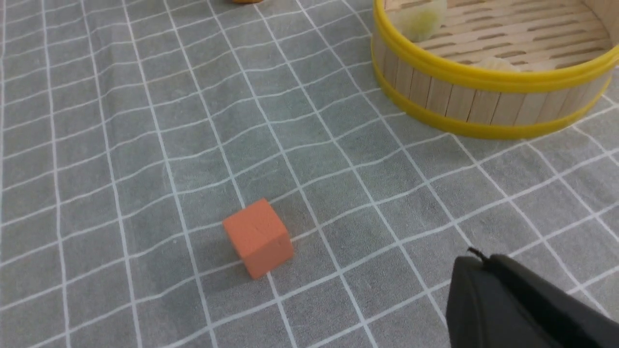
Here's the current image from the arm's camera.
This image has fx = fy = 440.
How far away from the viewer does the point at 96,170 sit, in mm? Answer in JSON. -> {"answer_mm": 393}
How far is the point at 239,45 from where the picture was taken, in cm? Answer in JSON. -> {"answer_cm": 48.8}
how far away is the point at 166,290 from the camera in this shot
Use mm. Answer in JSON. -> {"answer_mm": 317}
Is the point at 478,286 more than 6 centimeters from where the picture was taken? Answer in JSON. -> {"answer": true}
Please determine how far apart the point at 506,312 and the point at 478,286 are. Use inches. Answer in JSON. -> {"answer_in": 0.4}
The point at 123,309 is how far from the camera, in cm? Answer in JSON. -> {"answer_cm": 31.1}
